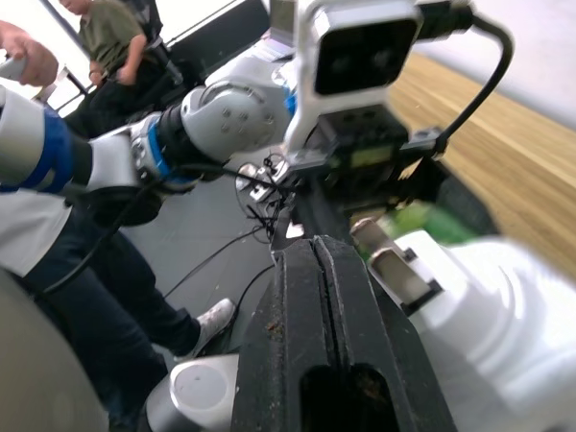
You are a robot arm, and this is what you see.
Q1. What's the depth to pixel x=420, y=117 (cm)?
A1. 53.5 cm

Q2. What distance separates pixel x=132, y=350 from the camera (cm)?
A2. 75.8 cm

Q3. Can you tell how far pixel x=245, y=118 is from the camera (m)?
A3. 0.257 m

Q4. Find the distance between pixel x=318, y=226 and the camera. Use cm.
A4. 15.0 cm

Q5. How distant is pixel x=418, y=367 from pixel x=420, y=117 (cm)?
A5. 52.9 cm

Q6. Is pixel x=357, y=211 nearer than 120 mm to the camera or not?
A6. no

